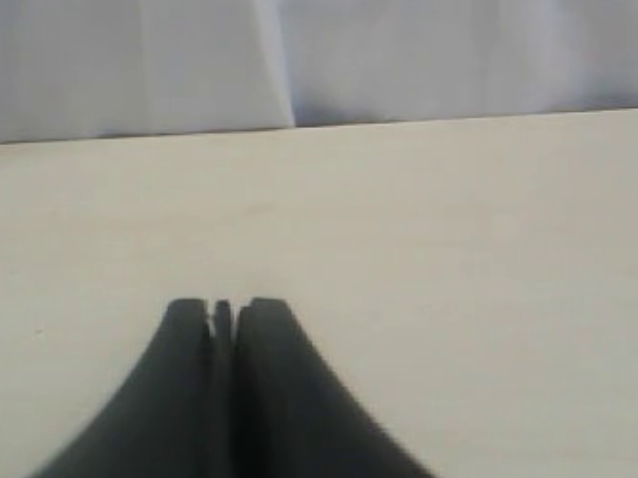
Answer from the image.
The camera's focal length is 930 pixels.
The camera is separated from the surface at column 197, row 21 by 0.654 metres.
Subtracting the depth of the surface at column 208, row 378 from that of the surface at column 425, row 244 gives 0.453 metres.
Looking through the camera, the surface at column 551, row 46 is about 0.682 metres away.
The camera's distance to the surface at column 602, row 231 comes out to 0.554 metres.
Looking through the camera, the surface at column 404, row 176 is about 0.629 metres away.
